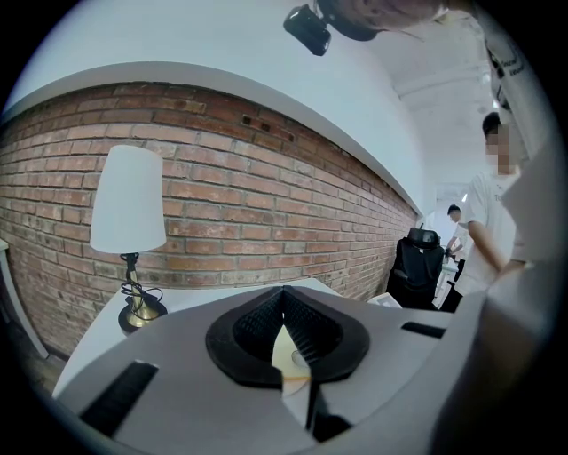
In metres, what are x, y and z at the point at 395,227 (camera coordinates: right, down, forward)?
(1.218, 0.028, 1.225)

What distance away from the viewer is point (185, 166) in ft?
1.095

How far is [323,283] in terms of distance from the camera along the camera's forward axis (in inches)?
27.59

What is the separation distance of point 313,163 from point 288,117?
227 mm

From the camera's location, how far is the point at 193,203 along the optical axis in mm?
362

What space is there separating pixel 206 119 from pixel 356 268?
1.143m

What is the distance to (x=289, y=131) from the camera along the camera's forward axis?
1.588 ft

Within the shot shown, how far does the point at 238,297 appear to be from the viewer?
0.286 feet

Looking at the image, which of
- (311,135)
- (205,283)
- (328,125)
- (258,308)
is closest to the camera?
(258,308)

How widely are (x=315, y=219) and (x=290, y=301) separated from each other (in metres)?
0.541

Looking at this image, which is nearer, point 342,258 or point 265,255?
point 265,255

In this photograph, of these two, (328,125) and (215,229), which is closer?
(215,229)

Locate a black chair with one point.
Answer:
[417,262]

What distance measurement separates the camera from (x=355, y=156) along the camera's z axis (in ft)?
2.102

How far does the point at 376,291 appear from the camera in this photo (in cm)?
122.3

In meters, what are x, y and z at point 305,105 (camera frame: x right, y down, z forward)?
(0.071, -0.397, 0.351)

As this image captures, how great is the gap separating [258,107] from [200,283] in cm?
66.8

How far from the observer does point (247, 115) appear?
1.291 ft
